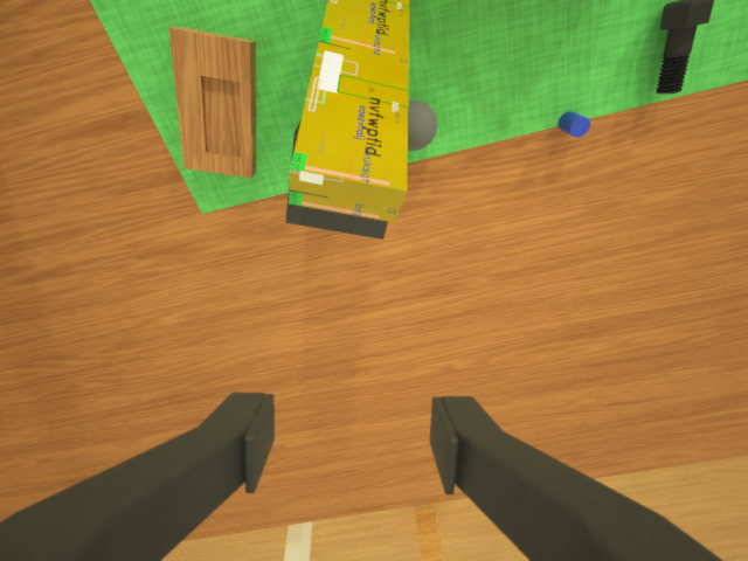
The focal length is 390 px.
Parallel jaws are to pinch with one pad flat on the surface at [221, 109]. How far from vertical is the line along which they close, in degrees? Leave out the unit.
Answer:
0
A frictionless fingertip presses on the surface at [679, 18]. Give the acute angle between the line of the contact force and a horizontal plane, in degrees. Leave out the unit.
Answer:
30
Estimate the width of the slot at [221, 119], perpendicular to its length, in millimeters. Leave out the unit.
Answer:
31
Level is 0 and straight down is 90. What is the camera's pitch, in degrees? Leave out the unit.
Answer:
56
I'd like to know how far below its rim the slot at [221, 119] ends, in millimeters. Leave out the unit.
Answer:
6
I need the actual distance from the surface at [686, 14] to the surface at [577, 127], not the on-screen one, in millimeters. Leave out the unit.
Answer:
105
